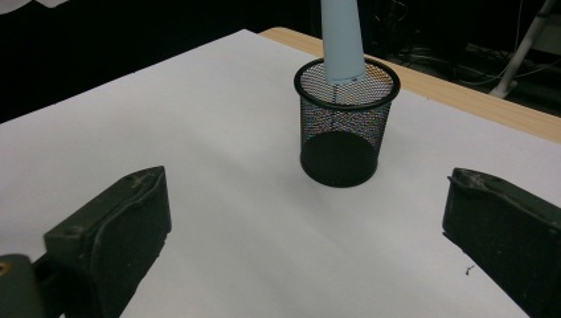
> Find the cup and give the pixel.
(344, 125)
